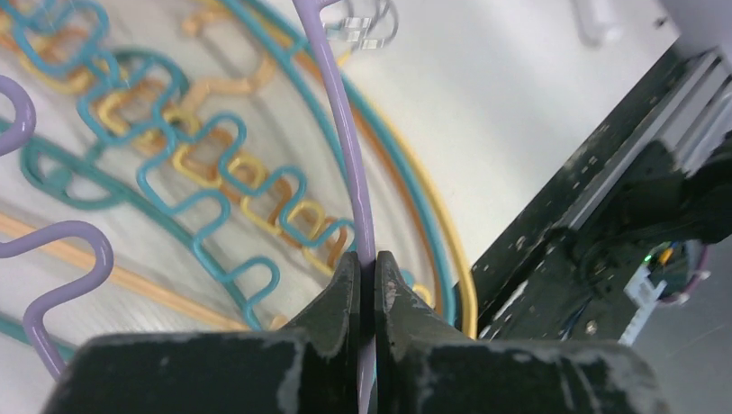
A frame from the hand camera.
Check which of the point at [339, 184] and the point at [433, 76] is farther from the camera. the point at [433, 76]
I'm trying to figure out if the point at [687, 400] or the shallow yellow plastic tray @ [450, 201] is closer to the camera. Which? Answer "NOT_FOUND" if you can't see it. NOT_FOUND
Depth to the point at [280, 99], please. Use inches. 11.5 inches
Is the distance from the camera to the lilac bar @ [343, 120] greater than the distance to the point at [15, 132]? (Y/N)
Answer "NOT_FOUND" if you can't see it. N
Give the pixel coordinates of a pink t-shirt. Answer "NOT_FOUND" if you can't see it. NOT_FOUND
